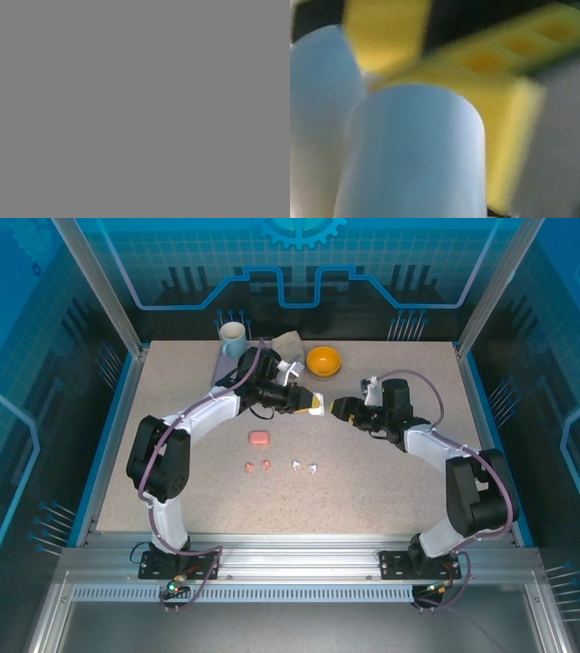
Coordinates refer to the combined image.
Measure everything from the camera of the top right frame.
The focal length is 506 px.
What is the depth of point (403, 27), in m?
0.19
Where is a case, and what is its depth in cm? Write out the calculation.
Location: (408, 196)
Endpoints: (334, 207), (485, 214)
Apparent size = √((485 - 334)² + (214 - 207)²) = 151 px
Actual size ≈ 2.0 cm
Distance from the camera = focal length × actual size / apparent size = 506 × 2.0 / 151 = 6.7 cm
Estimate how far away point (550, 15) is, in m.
0.14
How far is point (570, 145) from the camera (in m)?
0.13
